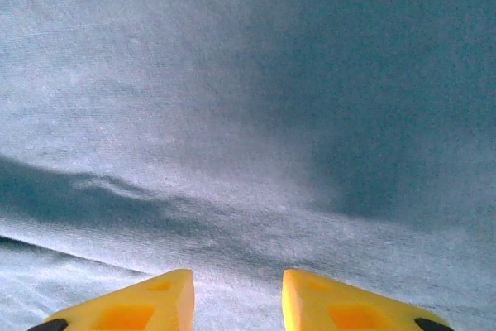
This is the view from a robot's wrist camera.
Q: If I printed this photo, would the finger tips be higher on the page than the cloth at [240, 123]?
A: no
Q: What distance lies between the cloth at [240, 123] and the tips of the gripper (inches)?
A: 2.0
